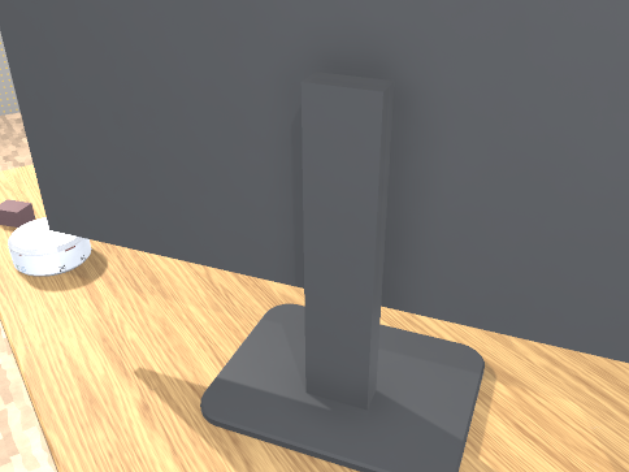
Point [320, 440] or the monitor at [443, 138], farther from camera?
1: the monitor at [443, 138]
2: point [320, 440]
2
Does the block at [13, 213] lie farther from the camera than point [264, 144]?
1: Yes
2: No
1
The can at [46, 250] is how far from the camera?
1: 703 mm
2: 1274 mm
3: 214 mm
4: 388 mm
1
